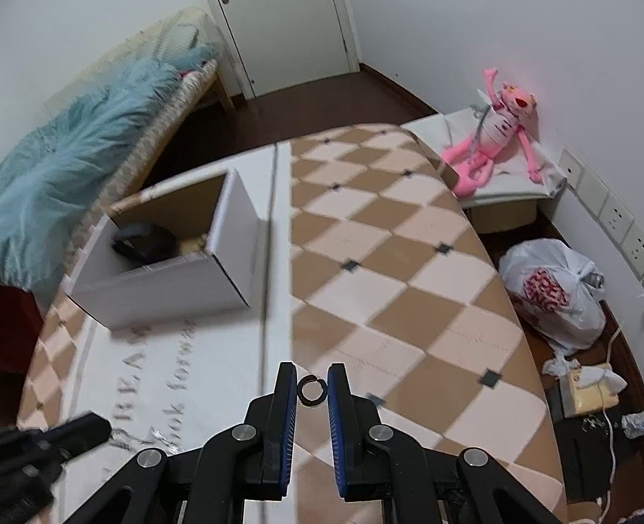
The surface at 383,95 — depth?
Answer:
roughly 1706 millimeters
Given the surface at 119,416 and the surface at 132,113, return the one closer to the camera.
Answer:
the surface at 119,416
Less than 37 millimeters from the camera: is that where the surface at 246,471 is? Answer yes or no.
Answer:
no
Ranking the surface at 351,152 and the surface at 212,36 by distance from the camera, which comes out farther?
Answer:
the surface at 212,36
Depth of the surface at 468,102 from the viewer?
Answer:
roughly 945 millimeters
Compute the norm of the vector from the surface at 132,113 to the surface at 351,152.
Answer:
roughly 767 millimeters
